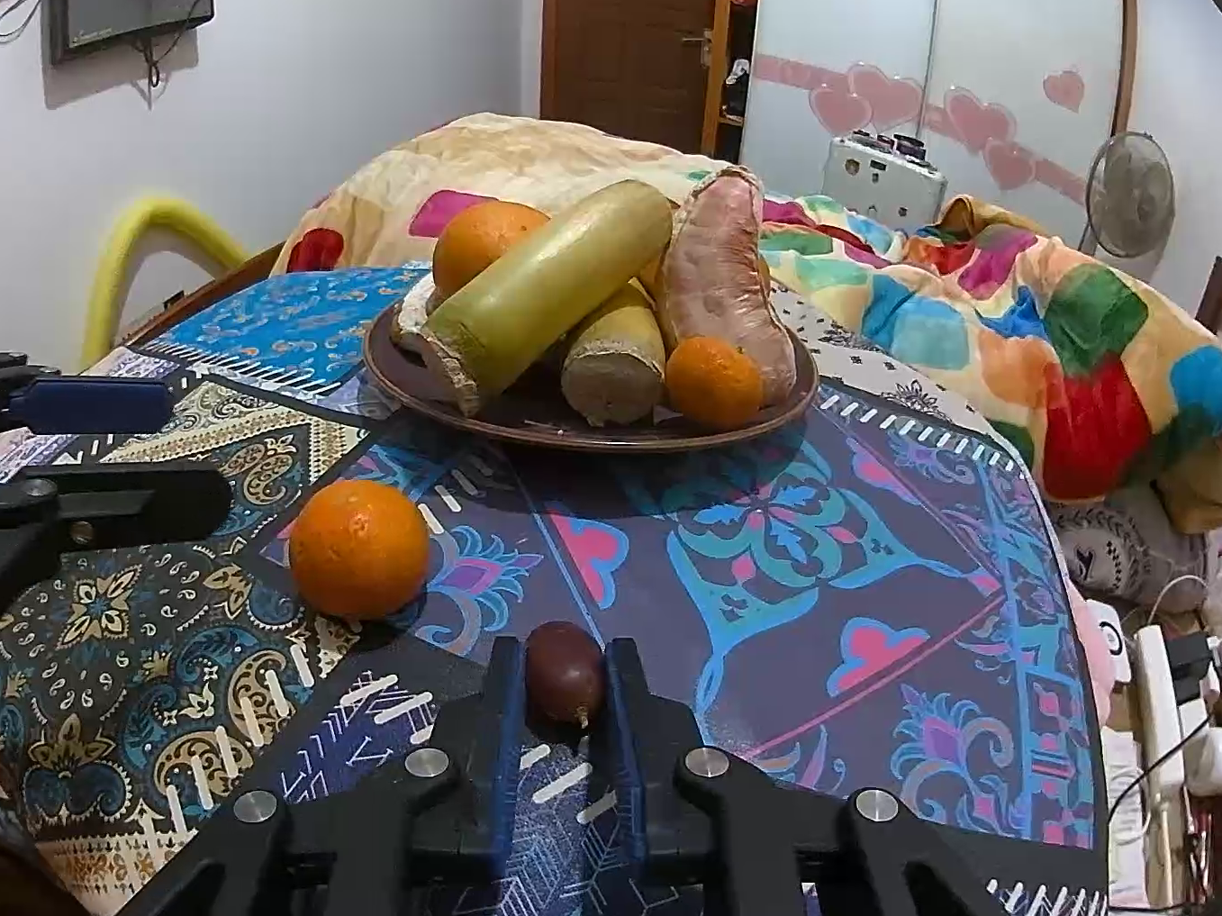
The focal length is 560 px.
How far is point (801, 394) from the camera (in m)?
0.195
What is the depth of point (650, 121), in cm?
200.9
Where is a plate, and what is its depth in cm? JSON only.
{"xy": [536, 406], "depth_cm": 19.9}
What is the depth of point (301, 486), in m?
0.177
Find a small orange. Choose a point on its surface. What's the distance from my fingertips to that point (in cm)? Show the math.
Where the fingertips would meet: pixel (561, 676), depth ≈ 12.9 cm
Small orange: pixel (356, 540), depth ≈ 12.2 cm
Ahead = object depth − fingertip depth = 12.2 − 12.9 = -0.7 cm
Right of the fingertips ≈ -4.7 cm
Down from the fingertips ≈ -3.2 cm
Distance = √(ahead² + right² + down²) = √((-0.7)² + (-4.7)² + (-3.2)²) = 5.7 cm
